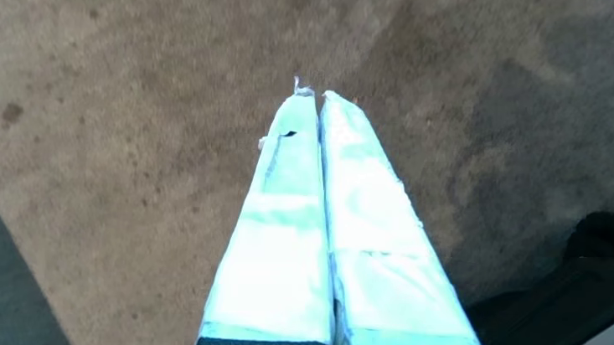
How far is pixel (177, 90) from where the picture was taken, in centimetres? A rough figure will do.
56 cm.
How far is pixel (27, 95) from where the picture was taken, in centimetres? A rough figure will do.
56 cm.
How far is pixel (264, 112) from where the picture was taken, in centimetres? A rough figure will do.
57 cm.
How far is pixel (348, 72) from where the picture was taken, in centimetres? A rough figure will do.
57 cm.
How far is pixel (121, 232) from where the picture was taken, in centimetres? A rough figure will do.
59 cm.
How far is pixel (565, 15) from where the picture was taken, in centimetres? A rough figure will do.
57 cm.
